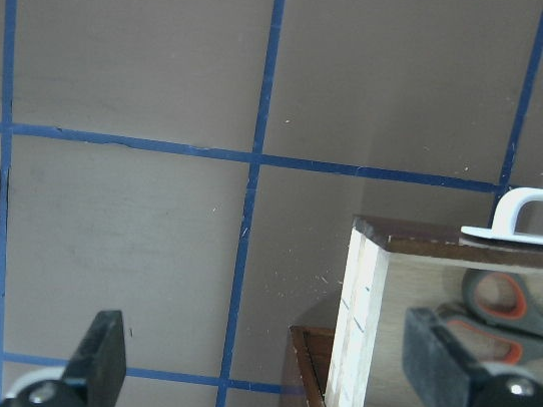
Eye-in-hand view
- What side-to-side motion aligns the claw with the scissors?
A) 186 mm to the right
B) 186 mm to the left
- A
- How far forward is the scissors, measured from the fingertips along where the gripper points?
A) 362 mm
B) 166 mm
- B
